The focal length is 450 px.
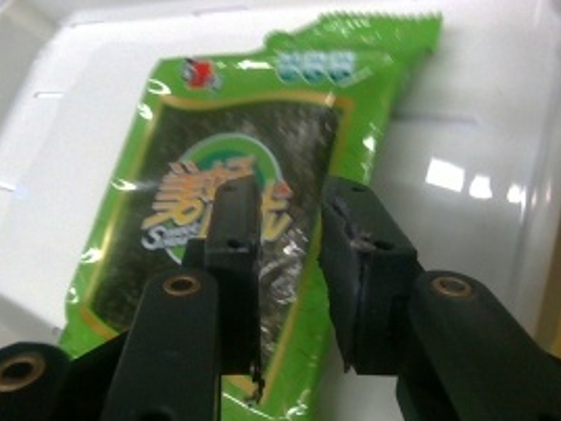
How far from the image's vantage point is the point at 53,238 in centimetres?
22.6

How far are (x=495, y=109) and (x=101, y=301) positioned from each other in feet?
0.50

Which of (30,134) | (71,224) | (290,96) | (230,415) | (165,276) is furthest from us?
(30,134)

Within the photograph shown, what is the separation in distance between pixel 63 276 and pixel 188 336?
179 mm

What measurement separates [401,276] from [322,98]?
0.293 ft

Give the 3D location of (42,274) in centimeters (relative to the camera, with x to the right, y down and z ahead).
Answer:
(-12.0, 3.2, 22.0)

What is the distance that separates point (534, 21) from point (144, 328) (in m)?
0.16

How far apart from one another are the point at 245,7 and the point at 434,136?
12.2 cm

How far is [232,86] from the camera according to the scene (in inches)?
6.75

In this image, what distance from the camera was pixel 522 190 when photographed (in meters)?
0.14

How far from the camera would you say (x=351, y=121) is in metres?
0.14

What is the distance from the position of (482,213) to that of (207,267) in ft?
0.31

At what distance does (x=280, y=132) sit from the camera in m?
0.16

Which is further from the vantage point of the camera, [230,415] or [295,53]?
[295,53]

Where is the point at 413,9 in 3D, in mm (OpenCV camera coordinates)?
(51, -78, 177)

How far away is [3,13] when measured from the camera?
0.28 meters

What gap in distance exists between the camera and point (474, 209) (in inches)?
5.55

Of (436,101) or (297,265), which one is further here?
(436,101)

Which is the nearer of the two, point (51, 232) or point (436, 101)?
point (436, 101)

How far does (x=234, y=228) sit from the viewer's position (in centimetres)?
8.6

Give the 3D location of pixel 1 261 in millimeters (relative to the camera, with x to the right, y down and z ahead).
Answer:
(-154, 28, 238)

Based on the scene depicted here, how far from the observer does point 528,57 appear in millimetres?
151

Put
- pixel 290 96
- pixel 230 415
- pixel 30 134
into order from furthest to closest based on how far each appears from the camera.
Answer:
pixel 30 134 → pixel 290 96 → pixel 230 415
